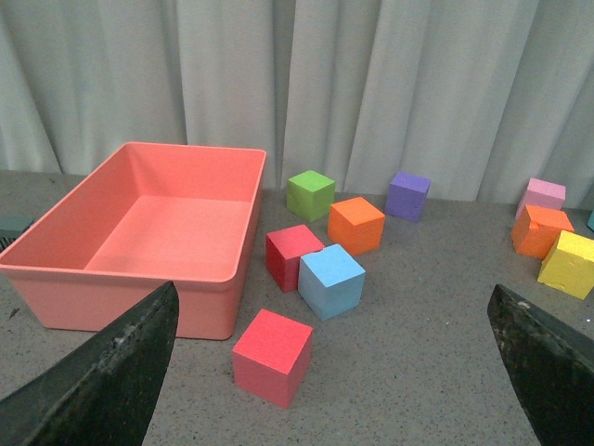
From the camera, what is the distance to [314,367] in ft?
1.298

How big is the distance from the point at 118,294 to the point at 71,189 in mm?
425

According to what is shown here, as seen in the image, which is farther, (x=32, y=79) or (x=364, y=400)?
(x=32, y=79)

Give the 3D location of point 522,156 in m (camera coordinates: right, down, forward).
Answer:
(0.416, -0.132, 0.675)

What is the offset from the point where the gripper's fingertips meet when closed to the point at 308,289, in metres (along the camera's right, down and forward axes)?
(0.004, 0.056, 0.355)

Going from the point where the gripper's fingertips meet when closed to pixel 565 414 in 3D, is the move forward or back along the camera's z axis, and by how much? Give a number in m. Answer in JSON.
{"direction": "back", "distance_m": 0.027}

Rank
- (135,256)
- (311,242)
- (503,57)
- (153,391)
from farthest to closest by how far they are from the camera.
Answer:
(503,57) > (135,256) > (311,242) > (153,391)

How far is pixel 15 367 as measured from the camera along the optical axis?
14.70 inches

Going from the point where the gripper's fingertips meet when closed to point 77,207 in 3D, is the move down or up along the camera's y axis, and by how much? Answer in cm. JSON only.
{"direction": "up", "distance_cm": 4.6}

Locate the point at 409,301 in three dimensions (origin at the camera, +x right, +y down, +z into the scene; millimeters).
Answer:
(149, 96, 489)

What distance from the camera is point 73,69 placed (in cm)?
64.3

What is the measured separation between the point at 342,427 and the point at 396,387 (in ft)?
0.247

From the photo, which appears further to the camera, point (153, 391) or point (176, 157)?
point (176, 157)

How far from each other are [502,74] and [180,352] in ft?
2.052

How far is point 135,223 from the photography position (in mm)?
595

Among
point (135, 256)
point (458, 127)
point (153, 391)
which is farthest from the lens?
point (458, 127)

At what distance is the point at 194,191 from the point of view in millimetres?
663

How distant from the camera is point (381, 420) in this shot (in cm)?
35.1

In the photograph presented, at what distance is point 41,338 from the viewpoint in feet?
1.324

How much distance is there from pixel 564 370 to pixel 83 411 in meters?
0.091

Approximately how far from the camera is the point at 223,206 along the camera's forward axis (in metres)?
0.655

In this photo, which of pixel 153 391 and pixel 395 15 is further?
pixel 395 15

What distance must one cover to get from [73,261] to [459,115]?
63.7cm

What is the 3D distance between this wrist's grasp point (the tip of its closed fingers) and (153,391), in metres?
0.050

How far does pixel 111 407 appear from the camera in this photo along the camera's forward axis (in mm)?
70

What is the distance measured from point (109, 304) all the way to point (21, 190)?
0.452m

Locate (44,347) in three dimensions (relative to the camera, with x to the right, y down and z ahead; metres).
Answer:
(-0.271, 0.128, 0.394)
